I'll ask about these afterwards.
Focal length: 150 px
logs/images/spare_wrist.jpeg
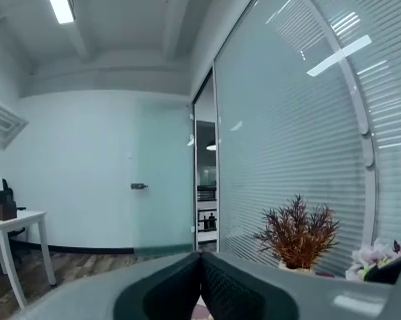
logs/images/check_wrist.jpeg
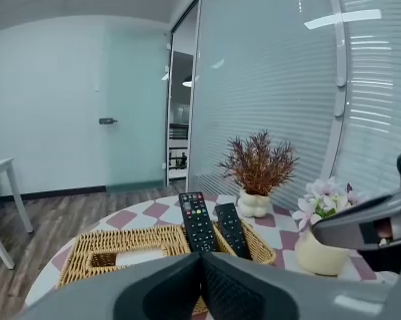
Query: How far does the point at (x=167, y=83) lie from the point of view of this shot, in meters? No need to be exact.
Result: 2.0m
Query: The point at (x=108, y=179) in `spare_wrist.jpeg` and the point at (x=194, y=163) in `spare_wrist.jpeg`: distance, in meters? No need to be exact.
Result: 1.3m
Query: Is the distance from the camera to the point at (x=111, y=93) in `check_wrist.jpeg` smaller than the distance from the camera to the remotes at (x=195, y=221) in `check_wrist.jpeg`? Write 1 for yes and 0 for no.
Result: 0
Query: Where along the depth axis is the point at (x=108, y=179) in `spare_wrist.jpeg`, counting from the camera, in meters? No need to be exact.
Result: 1.9m
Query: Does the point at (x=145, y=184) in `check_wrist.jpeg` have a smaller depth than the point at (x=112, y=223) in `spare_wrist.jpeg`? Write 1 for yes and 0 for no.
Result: 0
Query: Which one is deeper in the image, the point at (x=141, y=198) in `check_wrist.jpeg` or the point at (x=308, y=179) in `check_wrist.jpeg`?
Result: The point at (x=141, y=198) in `check_wrist.jpeg`
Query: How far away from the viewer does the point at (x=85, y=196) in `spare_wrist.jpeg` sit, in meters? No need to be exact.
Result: 1.8m
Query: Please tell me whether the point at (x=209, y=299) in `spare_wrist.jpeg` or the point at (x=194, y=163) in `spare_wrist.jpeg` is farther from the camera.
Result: The point at (x=194, y=163) in `spare_wrist.jpeg`
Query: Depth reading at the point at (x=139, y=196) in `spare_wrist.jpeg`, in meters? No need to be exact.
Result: 2.0m
